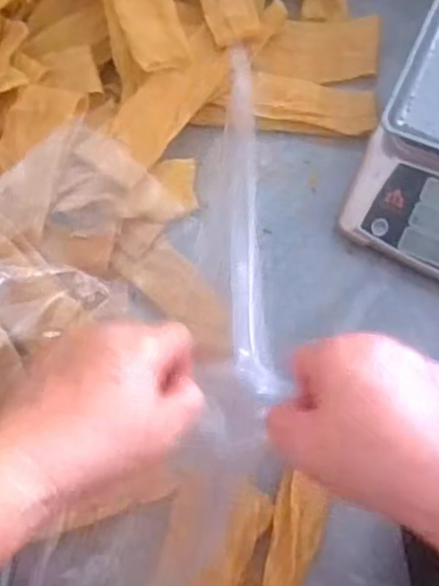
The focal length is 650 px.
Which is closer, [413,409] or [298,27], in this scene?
[413,409]

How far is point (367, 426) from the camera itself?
29.6 centimetres

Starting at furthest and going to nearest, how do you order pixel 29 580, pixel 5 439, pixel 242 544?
1. pixel 242 544
2. pixel 29 580
3. pixel 5 439

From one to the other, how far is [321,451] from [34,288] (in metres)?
0.453

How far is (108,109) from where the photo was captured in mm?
771

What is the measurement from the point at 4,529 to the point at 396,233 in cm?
57.7

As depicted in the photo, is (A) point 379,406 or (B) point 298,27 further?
(B) point 298,27

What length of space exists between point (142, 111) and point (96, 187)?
109 millimetres

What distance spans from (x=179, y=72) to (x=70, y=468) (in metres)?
0.606

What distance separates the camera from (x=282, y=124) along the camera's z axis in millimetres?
819

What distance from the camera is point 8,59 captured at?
761mm

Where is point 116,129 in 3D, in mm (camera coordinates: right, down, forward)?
(-121, -192, 745)

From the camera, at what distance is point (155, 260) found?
752 millimetres

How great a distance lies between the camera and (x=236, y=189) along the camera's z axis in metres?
0.803

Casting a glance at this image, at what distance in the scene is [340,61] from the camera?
84.6 centimetres

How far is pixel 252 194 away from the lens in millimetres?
805

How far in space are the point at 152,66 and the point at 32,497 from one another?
622 mm

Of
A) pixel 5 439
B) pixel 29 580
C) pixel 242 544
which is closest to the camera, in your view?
pixel 5 439

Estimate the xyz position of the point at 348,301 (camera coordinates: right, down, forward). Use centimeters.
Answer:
(15.0, 0.9, 75.3)

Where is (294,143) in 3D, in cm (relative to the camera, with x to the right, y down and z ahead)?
(9.6, -19.2, 81.9)

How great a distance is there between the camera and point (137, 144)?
0.736 meters

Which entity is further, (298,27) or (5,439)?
(298,27)

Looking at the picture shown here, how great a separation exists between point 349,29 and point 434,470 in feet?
2.408
